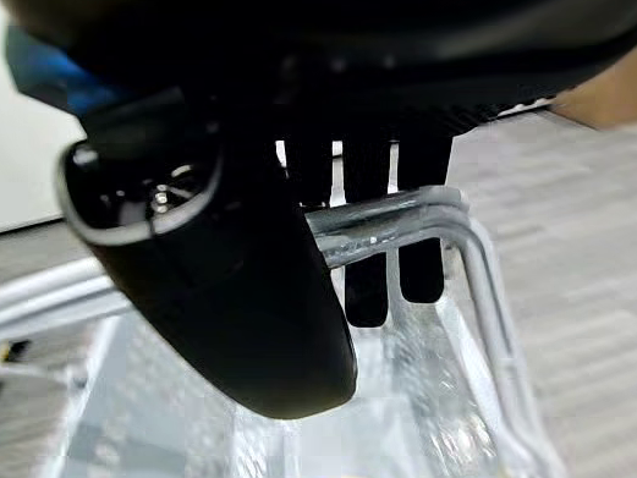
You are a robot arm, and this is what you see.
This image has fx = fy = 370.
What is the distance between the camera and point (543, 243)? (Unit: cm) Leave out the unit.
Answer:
114
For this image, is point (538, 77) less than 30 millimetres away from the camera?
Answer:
no
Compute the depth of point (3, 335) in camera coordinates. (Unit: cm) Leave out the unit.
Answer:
10
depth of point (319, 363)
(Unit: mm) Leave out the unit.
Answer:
75
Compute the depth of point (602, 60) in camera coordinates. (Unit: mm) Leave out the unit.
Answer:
60
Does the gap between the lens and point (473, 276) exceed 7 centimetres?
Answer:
yes
